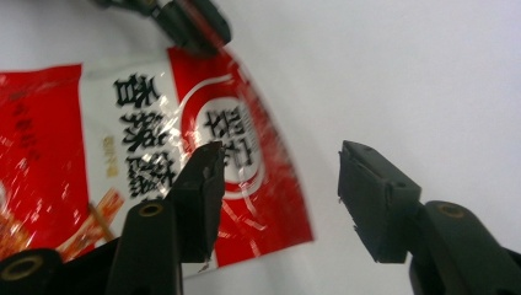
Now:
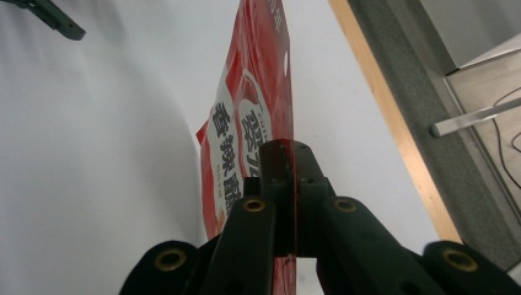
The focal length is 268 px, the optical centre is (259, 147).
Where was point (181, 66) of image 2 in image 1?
[287, 72]
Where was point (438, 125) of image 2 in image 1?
out of view
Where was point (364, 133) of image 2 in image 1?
out of view
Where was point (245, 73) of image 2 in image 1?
moved
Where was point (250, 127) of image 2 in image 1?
moved
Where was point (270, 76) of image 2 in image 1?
moved
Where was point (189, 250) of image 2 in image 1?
on the gripper
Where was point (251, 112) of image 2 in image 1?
moved
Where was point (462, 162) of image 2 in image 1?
out of view
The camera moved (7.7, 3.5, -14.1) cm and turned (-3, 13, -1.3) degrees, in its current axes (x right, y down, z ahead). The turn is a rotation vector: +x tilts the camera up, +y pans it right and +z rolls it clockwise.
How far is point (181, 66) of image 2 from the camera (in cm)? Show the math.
In image 1: (287, 72)
Lens distortion: small
With the camera's turn undone = (287, 72) rotated by (3, -13, 1.3) degrees = (228, 56)
Parallax in x = 228 − 181 = 47 px
Pixels from centre = 228 − 259 = -31 px
Depth = (focal length × move right − pixels from centre × move ahead) ÷ parallax = (268 × 7.7 − (-31) × (-14.1)) ÷ 47 = (2063.6 − 437.1) ÷ 47 = 1626.5 ÷ 47 = 34.6 cm
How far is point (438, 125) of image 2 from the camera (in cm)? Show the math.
In image 1: out of view, so can't triangulate
Depth ≈ 134.2 cm
